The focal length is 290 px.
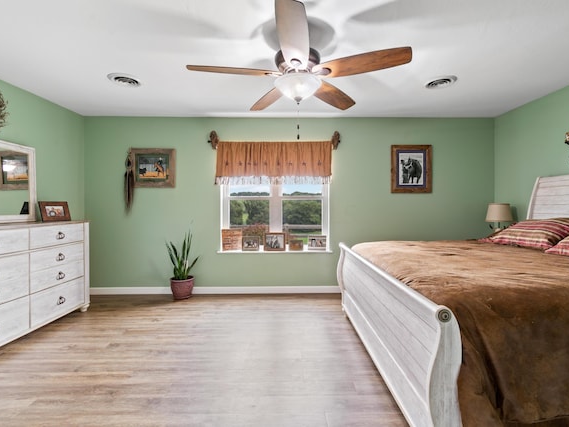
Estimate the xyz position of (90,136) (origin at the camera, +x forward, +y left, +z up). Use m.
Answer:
(3.89, 2.51, 1.00)

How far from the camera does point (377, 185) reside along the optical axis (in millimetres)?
3881

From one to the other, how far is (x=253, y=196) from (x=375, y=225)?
5.53 ft

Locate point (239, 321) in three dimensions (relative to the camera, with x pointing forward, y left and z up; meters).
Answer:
(2.94, 0.44, -1.07)

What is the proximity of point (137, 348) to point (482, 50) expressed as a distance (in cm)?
355

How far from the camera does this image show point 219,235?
3.92 metres

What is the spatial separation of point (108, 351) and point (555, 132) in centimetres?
467

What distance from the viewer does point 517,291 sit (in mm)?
1228

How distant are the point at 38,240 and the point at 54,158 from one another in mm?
1197

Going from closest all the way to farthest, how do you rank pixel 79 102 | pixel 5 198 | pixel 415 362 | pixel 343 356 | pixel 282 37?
1. pixel 415 362
2. pixel 282 37
3. pixel 343 356
4. pixel 5 198
5. pixel 79 102

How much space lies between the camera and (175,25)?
1932mm

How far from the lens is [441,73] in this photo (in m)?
2.55

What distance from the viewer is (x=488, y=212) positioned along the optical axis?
134 inches

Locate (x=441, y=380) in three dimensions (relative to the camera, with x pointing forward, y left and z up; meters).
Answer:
(1.11, -0.60, -0.64)

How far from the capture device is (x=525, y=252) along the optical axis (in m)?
2.27

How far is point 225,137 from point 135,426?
313 centimetres

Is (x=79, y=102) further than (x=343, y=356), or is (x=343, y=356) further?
(x=79, y=102)

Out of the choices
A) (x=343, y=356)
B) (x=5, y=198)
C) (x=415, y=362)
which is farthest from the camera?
(x=5, y=198)

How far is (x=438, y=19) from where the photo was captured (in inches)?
71.8

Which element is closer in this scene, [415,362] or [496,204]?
[415,362]

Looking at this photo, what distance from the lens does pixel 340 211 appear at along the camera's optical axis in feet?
12.8

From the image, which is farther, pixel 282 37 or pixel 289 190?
pixel 289 190

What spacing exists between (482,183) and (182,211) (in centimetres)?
398
